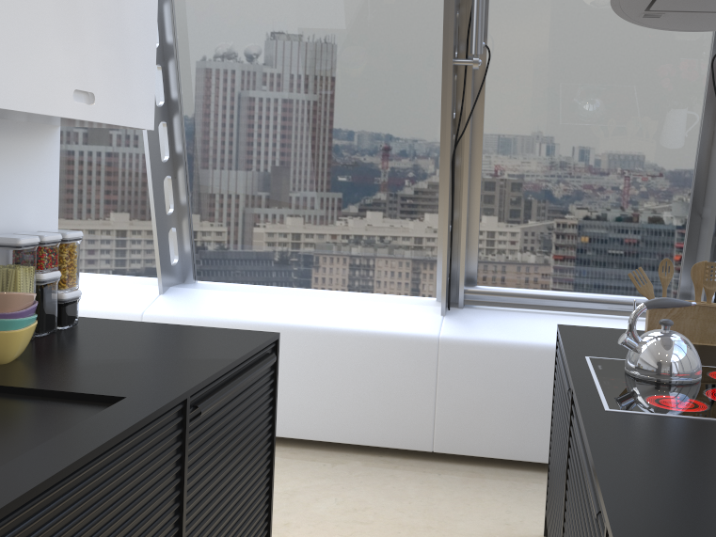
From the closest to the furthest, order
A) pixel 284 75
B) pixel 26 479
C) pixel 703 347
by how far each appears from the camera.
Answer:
pixel 26 479 → pixel 703 347 → pixel 284 75

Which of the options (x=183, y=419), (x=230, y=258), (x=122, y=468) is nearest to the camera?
(x=122, y=468)

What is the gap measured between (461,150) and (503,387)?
1.21 meters

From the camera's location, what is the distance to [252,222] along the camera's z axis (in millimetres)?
4641

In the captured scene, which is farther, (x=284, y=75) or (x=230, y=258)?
(x=230, y=258)

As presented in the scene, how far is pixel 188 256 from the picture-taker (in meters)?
4.77

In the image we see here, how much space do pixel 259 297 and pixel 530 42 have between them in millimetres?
1927

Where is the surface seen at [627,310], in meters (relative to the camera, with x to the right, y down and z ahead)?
(1.39, 0.22, 4.25)

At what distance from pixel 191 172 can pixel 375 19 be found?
133cm

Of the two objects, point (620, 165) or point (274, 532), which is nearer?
point (274, 532)

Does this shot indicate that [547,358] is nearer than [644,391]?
No

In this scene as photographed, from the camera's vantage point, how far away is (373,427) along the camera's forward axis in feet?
13.8

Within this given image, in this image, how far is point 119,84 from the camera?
8.57 feet

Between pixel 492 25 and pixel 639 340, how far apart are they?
208 centimetres

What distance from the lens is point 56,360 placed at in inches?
91.9

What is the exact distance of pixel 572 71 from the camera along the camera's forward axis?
398cm

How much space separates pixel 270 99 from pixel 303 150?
1.04 ft

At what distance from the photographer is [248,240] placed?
4.69 meters

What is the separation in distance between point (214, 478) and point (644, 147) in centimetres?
275

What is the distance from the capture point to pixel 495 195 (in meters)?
4.30

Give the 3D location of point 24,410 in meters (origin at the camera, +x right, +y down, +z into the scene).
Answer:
(-0.75, 0.32, 1.93)

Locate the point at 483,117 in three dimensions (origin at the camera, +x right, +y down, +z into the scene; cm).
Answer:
(63, -76, 413)

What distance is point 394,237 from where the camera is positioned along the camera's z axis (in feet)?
14.8
